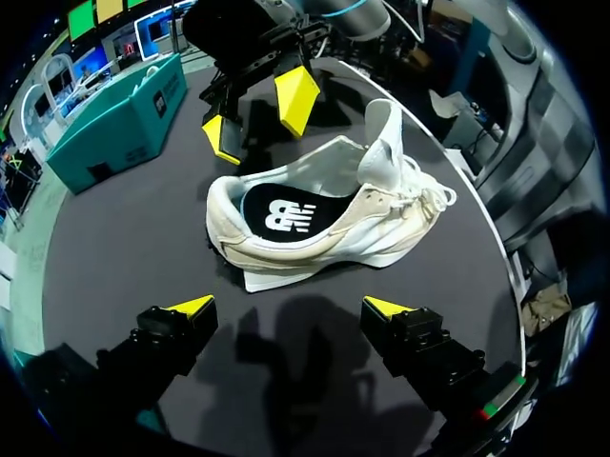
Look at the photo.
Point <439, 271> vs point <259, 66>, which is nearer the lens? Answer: The nearer to the camera, of point <439, 271> and point <259, 66>, is point <259, 66>.
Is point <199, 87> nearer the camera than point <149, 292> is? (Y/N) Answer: N.
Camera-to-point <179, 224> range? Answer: The distance from the camera to point <179, 224> is 9.4 inches.
